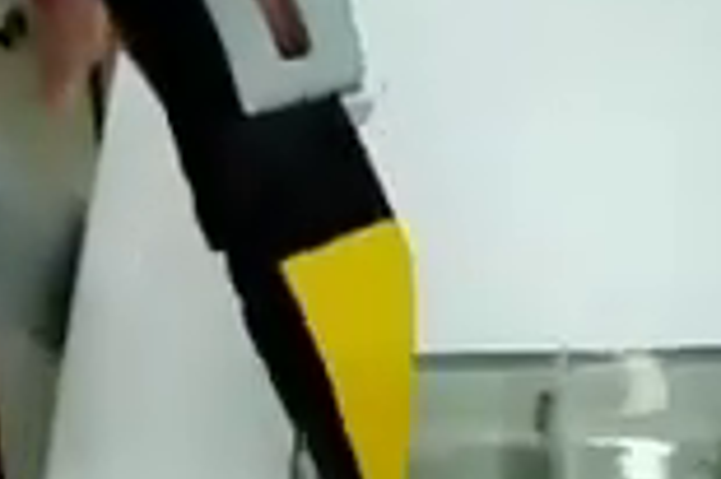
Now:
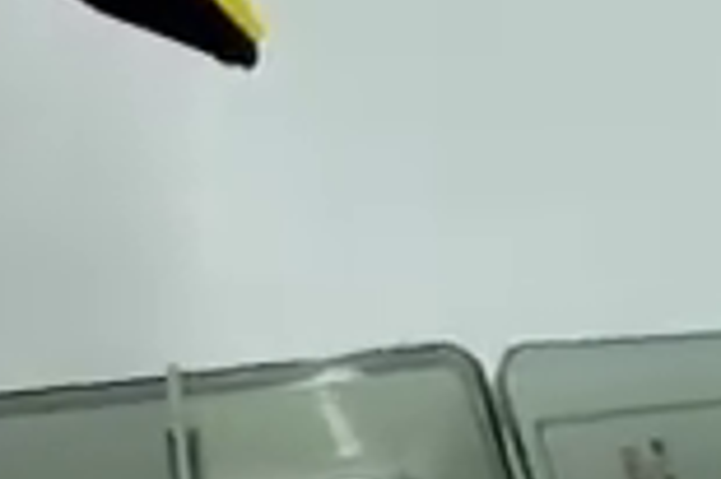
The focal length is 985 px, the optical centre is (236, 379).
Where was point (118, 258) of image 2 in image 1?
[484, 201]
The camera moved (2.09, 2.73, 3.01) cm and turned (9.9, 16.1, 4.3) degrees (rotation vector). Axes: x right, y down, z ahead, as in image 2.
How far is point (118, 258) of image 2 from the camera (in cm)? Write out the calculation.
In image 1: (484, 201)
Lens distortion: too large to triangulate
Estimated depth ≈ 25.8 cm
